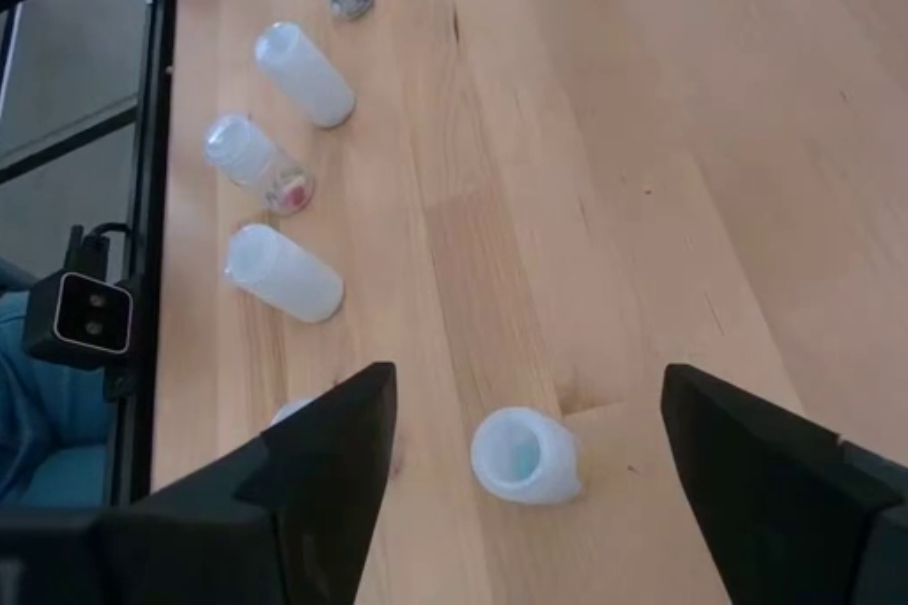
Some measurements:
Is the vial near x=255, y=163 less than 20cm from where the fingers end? no
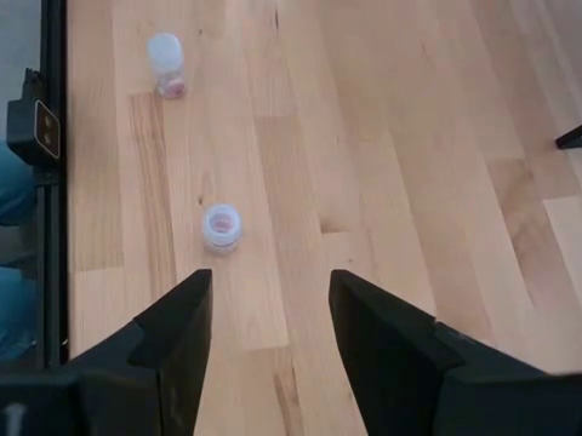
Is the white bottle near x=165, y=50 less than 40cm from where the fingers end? yes
